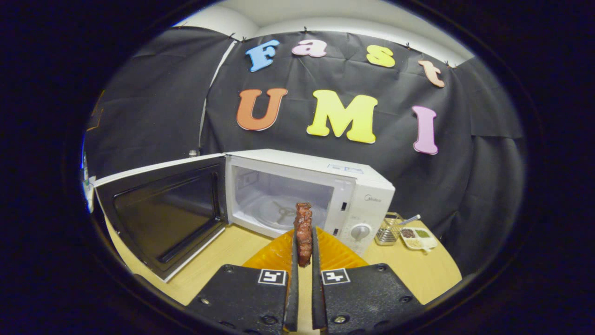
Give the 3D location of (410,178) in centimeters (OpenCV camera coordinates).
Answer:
(60.3, 4.8, 63.2)

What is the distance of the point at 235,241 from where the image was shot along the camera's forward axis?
33.2 cm

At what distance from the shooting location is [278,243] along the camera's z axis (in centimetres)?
10.5

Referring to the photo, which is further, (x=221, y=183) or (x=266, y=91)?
(x=266, y=91)

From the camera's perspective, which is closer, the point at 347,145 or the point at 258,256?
the point at 258,256

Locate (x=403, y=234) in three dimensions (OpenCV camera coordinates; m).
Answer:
(0.414, 0.284, 0.424)

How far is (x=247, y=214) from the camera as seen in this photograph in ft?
1.38

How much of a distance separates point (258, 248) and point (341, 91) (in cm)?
87.6

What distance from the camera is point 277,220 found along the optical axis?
424 mm

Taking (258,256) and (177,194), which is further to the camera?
(177,194)

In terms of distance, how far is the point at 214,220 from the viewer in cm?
33.5

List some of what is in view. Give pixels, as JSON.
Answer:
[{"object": "microwave", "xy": [320, 195]}]

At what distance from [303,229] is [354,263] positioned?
59mm

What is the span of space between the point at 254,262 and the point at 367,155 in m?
0.74

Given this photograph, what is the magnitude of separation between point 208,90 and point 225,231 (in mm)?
933

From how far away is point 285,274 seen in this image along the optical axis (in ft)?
0.20

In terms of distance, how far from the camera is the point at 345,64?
64.6 centimetres

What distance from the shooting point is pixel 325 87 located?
27.57 inches
